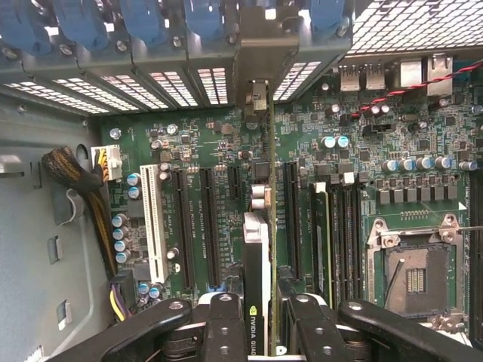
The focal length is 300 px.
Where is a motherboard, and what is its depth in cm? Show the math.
Location: (373, 191)
Edge pixels: (108, 193), (470, 202)
Size in the image = √((470 − 108)² + (202 − 193)²) = 362 px
True size ≈ 27.8 cm
Distance = focal length × true size ÷ size in the image = 300 × 27.8 ÷ 362 = 23.0 cm
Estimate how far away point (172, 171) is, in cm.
21.8
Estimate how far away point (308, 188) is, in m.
0.225
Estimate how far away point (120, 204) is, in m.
0.223
